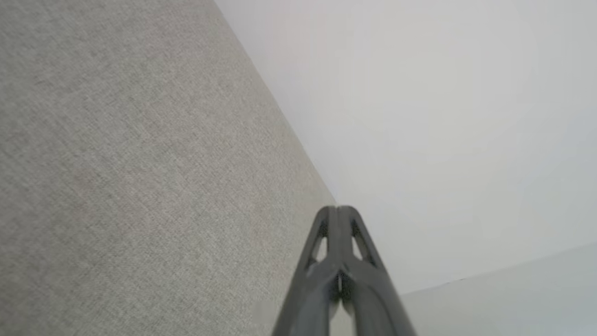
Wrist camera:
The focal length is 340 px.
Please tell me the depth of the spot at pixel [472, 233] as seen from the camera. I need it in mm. Around 720 millimetres
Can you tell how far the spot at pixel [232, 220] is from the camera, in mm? Around 259 millimetres
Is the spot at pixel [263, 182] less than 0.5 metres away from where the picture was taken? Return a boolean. True
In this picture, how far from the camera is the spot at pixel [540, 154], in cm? Around 57.9 centimetres
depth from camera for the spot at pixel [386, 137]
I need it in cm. Around 63.1 centimetres
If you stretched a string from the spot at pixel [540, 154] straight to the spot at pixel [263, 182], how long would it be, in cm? Around 54.6 centimetres
